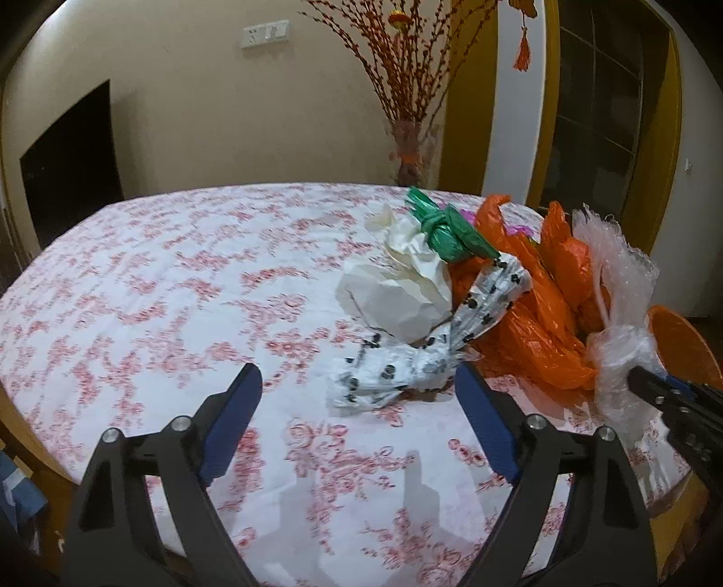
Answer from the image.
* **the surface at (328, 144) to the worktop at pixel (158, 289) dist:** 778 millimetres
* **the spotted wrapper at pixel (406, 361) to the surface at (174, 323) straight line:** 197 millimetres
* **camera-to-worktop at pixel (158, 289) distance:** 242 millimetres
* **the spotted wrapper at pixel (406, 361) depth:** 170 millimetres
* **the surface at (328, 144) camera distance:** 829 millimetres
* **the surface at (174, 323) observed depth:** 205 millimetres
